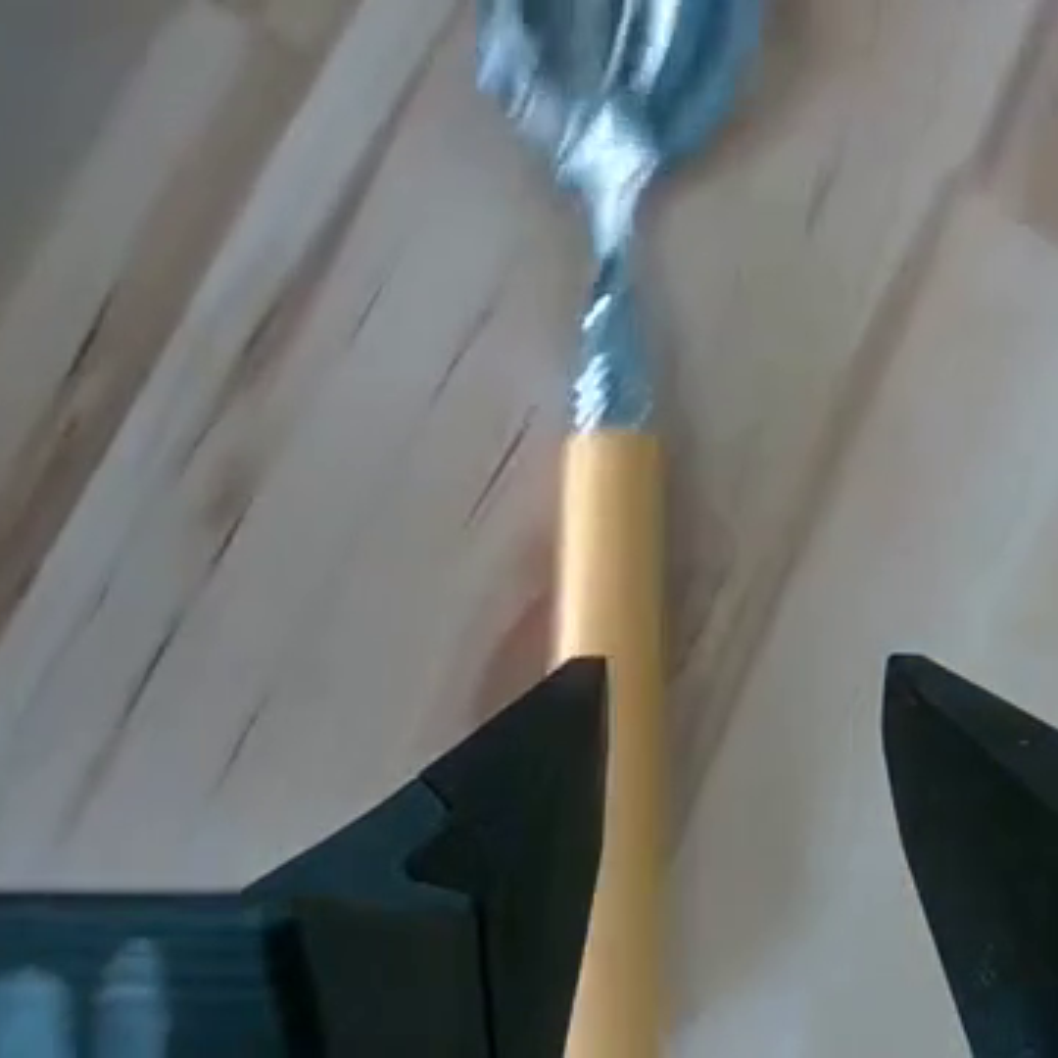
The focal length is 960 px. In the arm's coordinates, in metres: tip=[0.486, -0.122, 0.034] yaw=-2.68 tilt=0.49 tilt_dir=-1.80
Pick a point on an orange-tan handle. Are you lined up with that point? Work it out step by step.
Orange-tan handle: at (609, 621)
Where the gripper would land: (667, 671)
Offset right in the image ≈ -0.010 m
Offset up in the image ≈ 0.007 m
Image right, in the arm's axes = (cos(yaw), sin(yaw)) = (cos(-2.68), sin(-2.68)) = (-0.895, -0.445)
Image up, in the arm's axes = (-sin(yaw), cos(yaw)) = (0.445, -0.895)
Move = offset right × image right + offset up × image up = -0.010 × (-0.895, -0.445) + 0.007 × (0.445, -0.895) = (0.012, -0.002) m
Goal = tip + move = (0.486, -0.122) + (0.012, -0.002) = (0.498, -0.124) m
Length of the move = √(0.012² + (-0.002)²) = 0.012 m
Lined up (within 0.02 m)? 0.012 < 0.02, so yes
